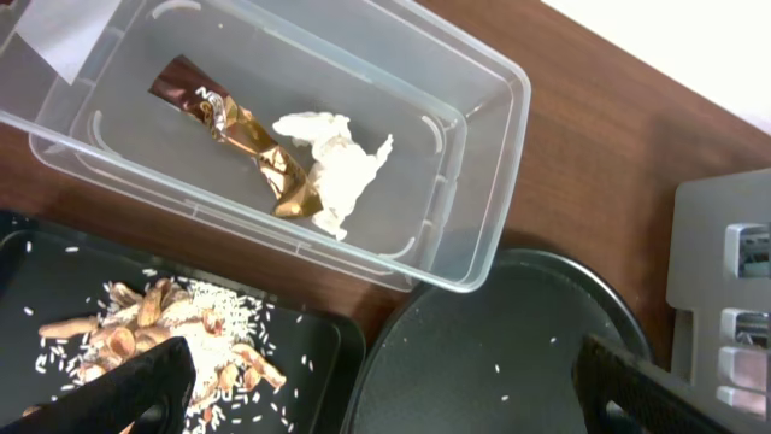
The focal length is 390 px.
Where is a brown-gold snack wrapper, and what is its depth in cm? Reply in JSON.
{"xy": [186, 88], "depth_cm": 27.9}
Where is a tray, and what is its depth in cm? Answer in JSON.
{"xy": [52, 277], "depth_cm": 26.8}
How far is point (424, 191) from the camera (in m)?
0.378
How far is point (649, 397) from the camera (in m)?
0.069
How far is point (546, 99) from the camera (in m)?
0.457
